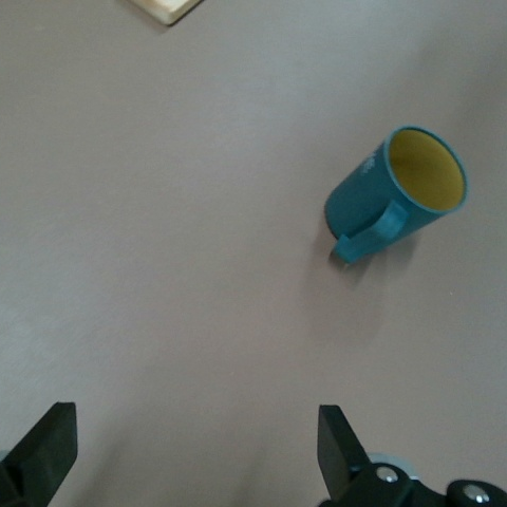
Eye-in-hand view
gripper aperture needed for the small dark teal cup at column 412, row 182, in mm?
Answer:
72
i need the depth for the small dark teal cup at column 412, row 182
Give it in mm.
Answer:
366
